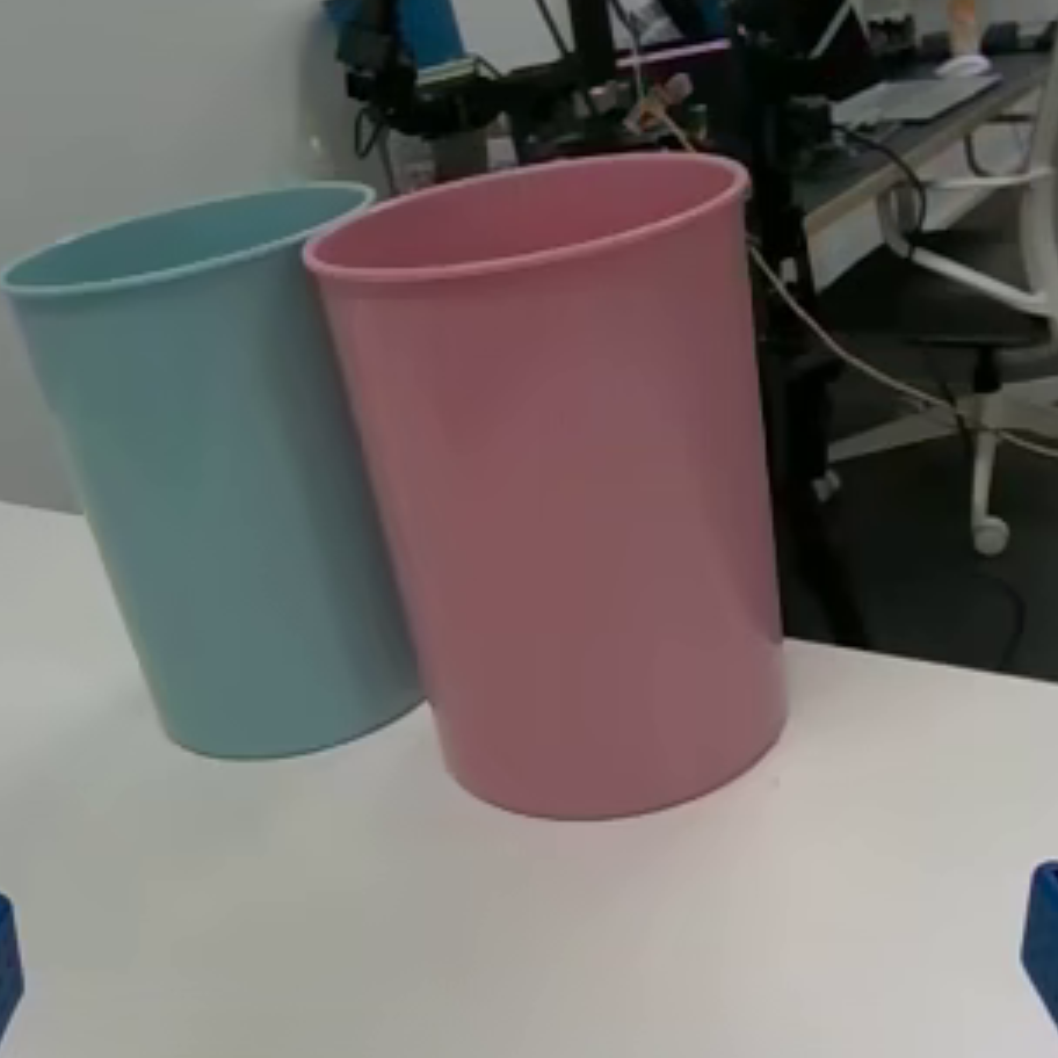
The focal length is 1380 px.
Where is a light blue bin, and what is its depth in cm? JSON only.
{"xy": [207, 426], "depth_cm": 54.1}
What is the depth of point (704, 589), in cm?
49.8
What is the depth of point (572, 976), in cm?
45.3
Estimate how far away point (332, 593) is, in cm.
58.3
